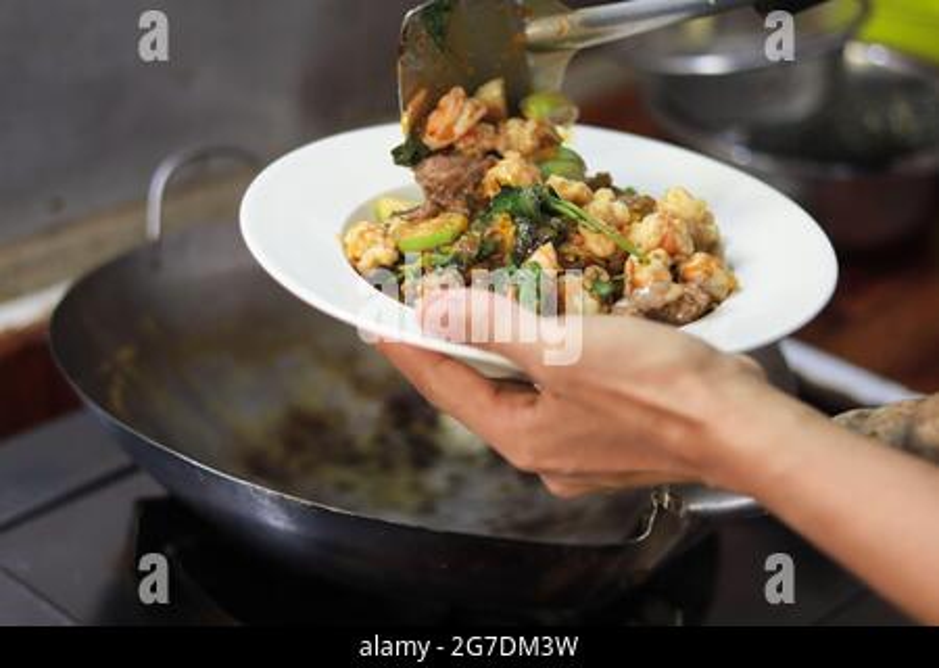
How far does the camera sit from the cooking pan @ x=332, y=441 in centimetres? 105.6 cm.
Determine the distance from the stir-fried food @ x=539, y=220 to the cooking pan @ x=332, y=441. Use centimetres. 25.6 cm.
